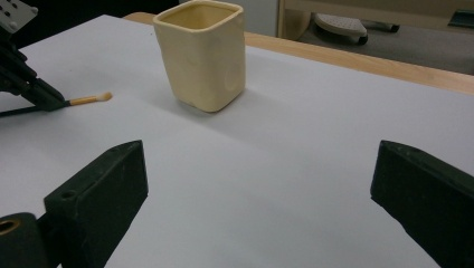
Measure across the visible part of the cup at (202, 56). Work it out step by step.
Actual size ~ 9.7 cm
Endpoints: (163, 58), (245, 54)
Size in pixels = sqrt((245 - 163)**2 + (58 - 54)**2) = 82 px
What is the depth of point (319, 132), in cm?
27.7
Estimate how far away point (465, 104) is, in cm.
29.8
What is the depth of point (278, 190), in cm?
22.6
